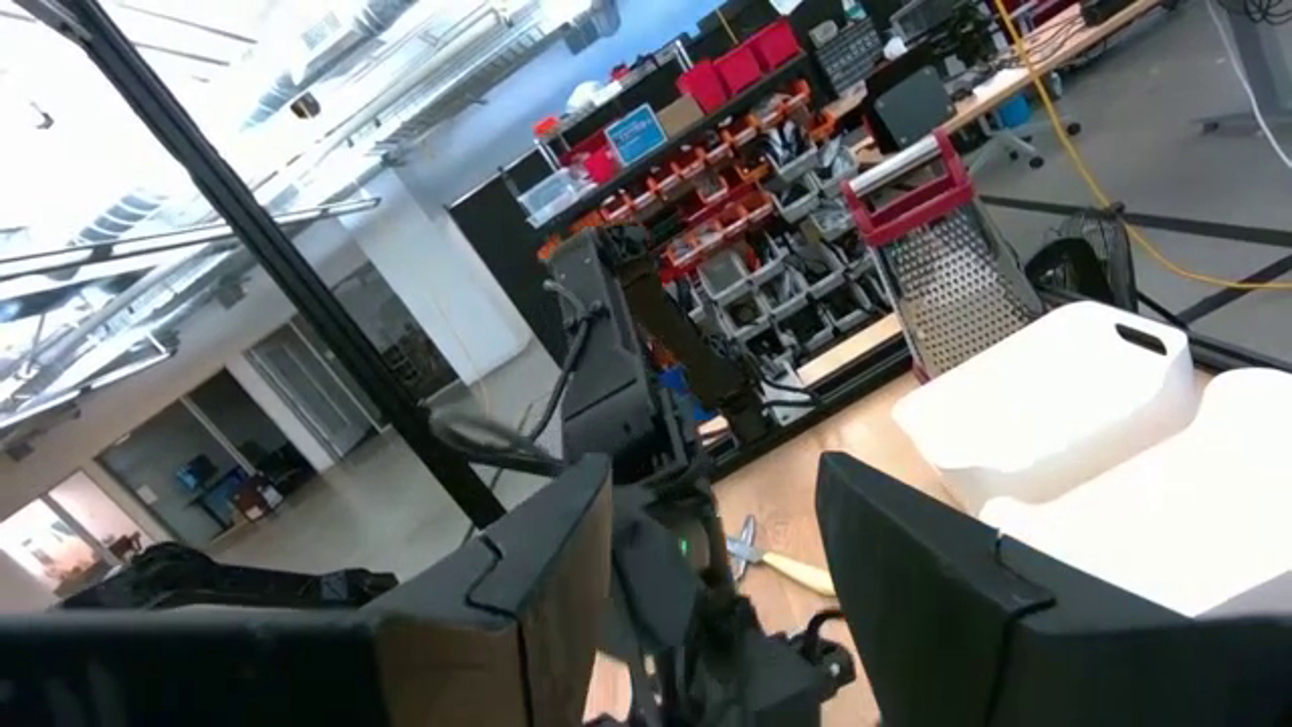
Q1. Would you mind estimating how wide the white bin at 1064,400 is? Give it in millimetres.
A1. Best guess: 200 mm.

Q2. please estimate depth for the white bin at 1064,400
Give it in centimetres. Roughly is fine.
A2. Around 52 cm.

